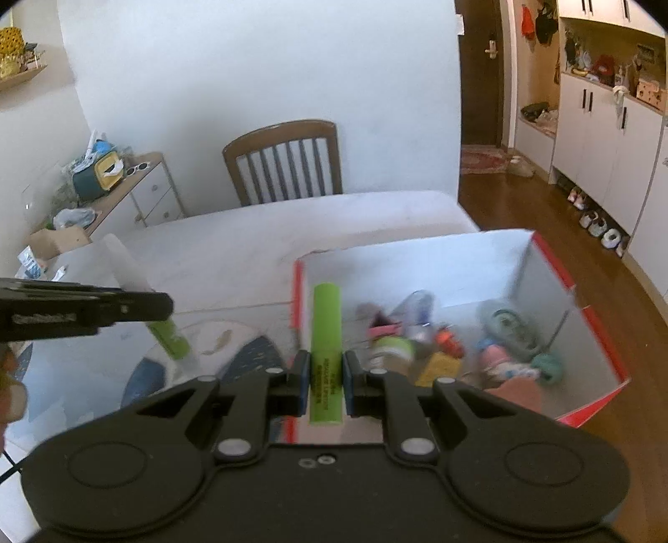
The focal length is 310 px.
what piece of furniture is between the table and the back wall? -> a wooden chair
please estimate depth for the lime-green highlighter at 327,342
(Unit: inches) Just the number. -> 5.7
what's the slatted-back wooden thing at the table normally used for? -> sitting on
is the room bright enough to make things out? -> Yes, the room is well lit and the main objects are easy to see.
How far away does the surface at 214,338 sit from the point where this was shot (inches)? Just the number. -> 16.0
